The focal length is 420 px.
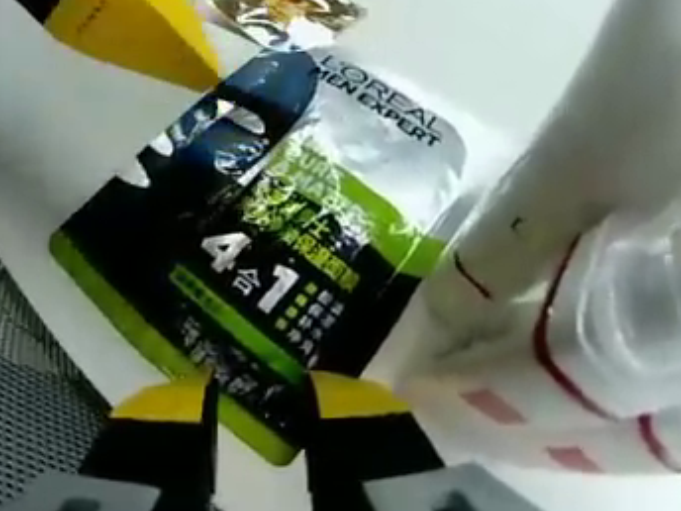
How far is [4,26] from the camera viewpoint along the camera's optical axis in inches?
6.46

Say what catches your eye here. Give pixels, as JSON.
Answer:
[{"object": "white tube", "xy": [622, 117]}]

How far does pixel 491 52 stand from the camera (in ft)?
0.66

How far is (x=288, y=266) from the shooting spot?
138mm

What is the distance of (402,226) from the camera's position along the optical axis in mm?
151

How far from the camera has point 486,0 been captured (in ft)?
0.73

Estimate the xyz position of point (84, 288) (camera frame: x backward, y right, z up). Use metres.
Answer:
(-0.125, -0.087, -0.014)

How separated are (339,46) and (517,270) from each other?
147 mm

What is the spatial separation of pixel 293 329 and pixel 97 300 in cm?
6.7

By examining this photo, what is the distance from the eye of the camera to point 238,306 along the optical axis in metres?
0.13

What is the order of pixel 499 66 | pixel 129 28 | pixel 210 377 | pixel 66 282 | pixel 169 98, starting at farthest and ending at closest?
1. pixel 499 66
2. pixel 169 98
3. pixel 66 282
4. pixel 210 377
5. pixel 129 28

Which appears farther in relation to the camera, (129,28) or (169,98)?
(169,98)

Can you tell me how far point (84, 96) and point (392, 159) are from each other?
0.14m

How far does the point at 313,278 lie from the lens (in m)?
0.14

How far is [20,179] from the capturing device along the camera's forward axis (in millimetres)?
135

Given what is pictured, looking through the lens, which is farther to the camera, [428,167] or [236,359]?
[428,167]

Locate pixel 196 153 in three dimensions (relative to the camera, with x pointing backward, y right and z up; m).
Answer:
(-0.149, -0.054, 0.039)

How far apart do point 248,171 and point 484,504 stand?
13.1 centimetres
